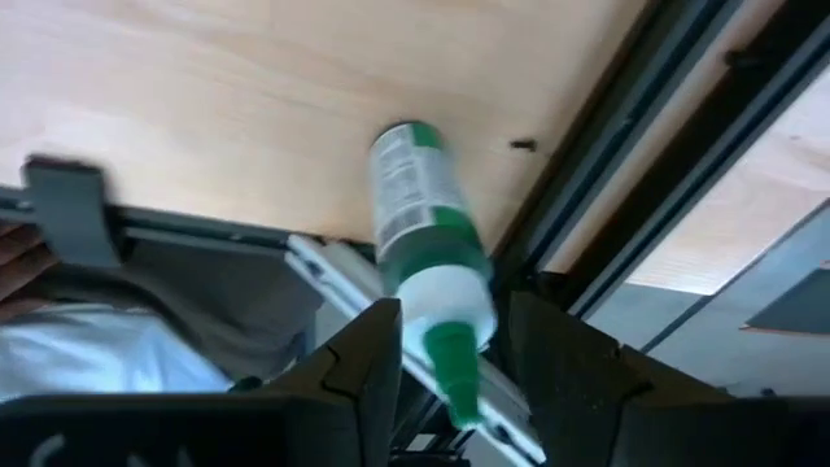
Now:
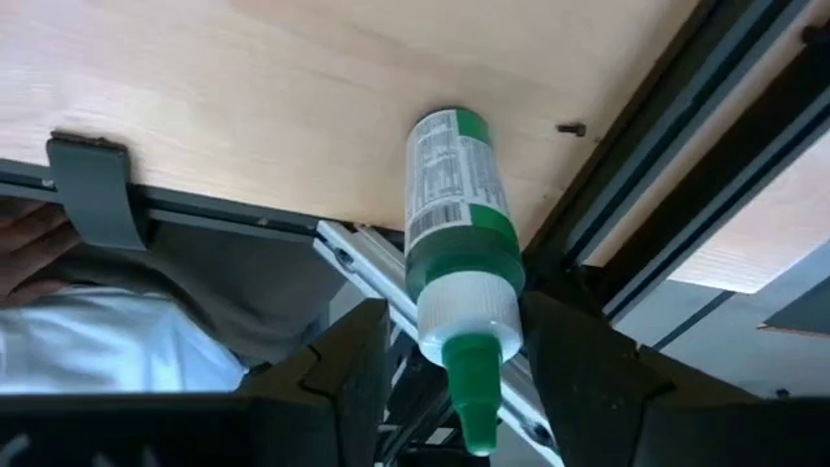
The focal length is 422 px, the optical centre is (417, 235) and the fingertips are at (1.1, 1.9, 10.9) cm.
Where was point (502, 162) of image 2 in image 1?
[461, 176]
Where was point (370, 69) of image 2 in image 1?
[332, 94]
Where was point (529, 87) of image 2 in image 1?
[483, 107]
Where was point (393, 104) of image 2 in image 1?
[355, 124]
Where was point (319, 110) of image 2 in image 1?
[285, 132]
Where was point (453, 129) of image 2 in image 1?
[409, 141]
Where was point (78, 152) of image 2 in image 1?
[56, 175]
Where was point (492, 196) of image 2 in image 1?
[451, 196]
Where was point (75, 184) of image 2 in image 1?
[52, 205]
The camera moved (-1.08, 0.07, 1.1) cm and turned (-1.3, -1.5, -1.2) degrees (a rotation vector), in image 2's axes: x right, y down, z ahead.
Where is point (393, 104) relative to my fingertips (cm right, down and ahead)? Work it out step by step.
Same point in image 1: (355, 124)
Lens distortion: small
With the camera's turn undone = (355, 124) rotated by (1.3, 1.5, 1.2) degrees = (368, 113)
Shift in x = 368 - 393 = -25 px
Pixels from centre = 368 - 417 = -49 px
Depth = (focal length * move right - pixels from centre * move ahead) / shift = (422 * (-1.08) - (-49) * 1.1) / (-25) = (-455.76 - (-53.9)) / (-25) = -401.86 / (-25) = 16.1 cm
Right of the camera = (x - centre x) * depth / focal length = (393 - 417) * 16.1 / 422 = -0.9 cm
Down from the camera = (y - centre y) * depth / focal length = (104 - 235) * 16.1 / 422 = -5.0 cm
From the fingertips = (right, down, depth) - fingertips = (-0.9, -5.0, 16.1) - (1.1, 1.9, 10.9) = (-2.0, -6.9, 5.2) cm
Would the fingertips close on that exact spot? no
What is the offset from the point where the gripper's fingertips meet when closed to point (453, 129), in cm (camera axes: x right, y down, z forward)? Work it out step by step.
Same point in image 1: (409, 141)
Lens distortion: small
With the camera's turn undone = (409, 141) rotated by (1.3, 1.5, 1.2) degrees = (422, 131)
Shift in x = 422 - 453 = -31 px
Pixels from centre = 422 - 417 = 5 px
Depth = (focal length * move right - pixels from centre * move ahead) / shift = (422 * (-1.08) - 5 * 1.1) / (-31) = (-455.76 - 5.5) / (-31) = -461.26 / (-31) = 14.9 cm
Right of the camera = (x - centre x) * depth / focal length = (453 - 417) * 14.9 / 422 = 1.3 cm
Down from the camera = (y - centre y) * depth / focal length = (129 - 235) * 14.9 / 422 = -3.7 cm
From the fingertips = (right, down, depth) - fingertips = (1.3, -3.7, 14.9) - (1.1, 1.9, 10.9) = (0.2, -5.6, 4.0) cm
Would the fingertips close on that exact spot? no
